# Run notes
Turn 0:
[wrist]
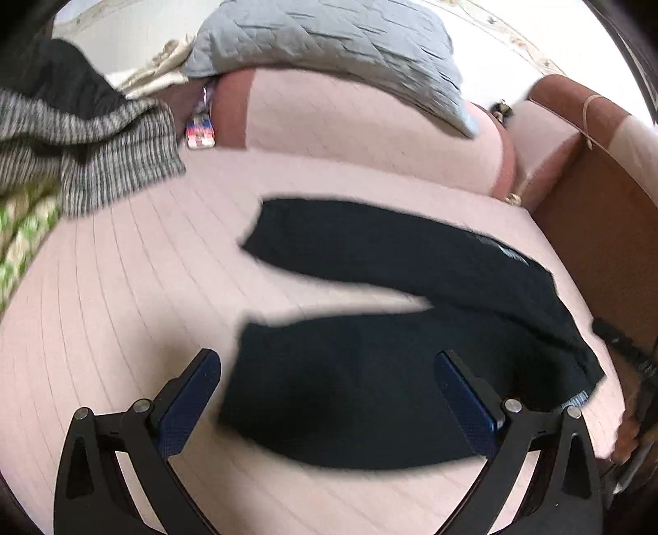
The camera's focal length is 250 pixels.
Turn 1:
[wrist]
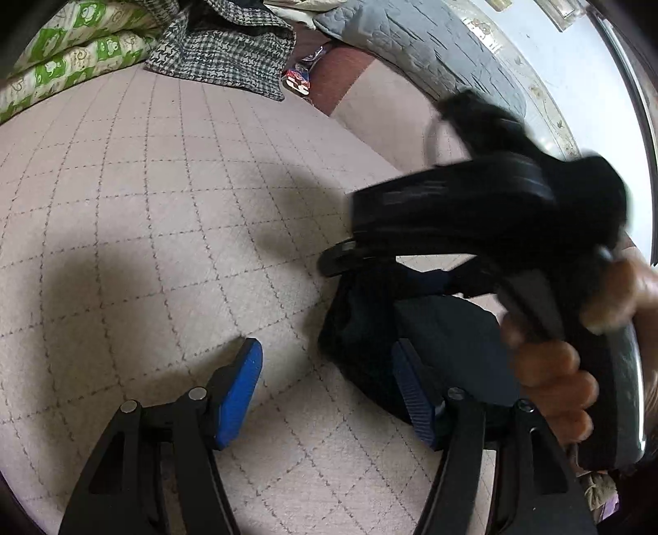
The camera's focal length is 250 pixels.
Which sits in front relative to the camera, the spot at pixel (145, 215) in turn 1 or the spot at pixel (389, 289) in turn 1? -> The spot at pixel (145, 215) in turn 1
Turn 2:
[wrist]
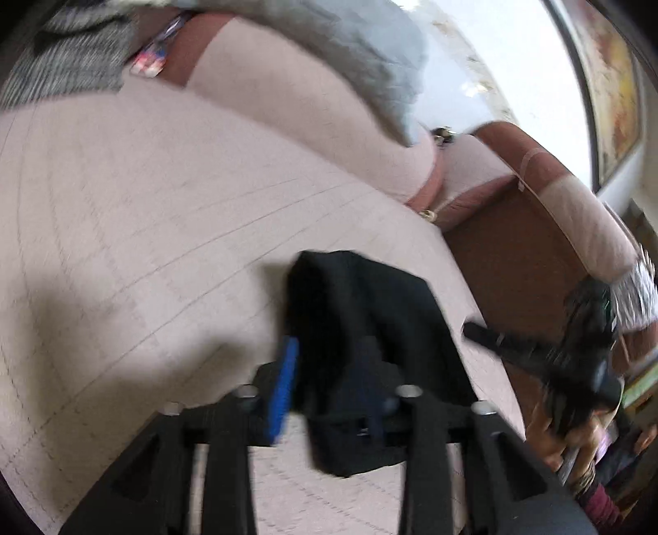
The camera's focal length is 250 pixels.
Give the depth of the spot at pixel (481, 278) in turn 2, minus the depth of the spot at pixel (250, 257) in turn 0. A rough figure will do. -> 41 centimetres
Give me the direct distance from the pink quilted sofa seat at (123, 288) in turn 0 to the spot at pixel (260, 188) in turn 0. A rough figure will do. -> 25 centimetres
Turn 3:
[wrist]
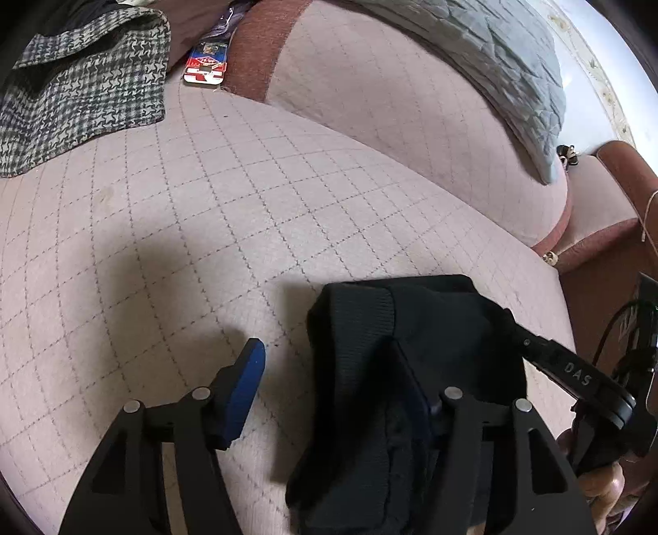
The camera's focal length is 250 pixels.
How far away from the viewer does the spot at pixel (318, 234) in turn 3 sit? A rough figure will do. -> 20 centimetres
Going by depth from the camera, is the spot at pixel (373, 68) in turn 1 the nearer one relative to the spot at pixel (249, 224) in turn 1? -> No
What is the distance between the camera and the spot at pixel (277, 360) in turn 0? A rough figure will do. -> 20 centimetres
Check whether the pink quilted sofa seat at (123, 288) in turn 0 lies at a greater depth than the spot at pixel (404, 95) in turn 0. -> No
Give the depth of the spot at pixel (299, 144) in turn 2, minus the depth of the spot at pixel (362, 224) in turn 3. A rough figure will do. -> 26 centimetres
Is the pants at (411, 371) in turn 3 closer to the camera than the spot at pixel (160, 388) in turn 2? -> Yes
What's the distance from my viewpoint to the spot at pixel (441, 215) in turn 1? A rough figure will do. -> 9 centimetres
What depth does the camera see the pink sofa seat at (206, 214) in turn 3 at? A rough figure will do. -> 17 centimetres
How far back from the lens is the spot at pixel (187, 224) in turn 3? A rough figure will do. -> 16 centimetres
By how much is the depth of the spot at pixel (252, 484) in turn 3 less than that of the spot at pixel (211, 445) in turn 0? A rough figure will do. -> 4 centimetres
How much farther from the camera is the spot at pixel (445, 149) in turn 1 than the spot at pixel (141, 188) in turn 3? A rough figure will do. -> 35 centimetres
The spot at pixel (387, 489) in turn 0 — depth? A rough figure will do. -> 14 centimetres
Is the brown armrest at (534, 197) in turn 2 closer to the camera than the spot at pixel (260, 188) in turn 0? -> No
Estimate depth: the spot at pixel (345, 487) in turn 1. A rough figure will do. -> 10 centimetres
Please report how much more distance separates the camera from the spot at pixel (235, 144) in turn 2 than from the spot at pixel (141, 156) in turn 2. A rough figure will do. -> 12 centimetres
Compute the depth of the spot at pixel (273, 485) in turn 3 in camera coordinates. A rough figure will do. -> 11 centimetres
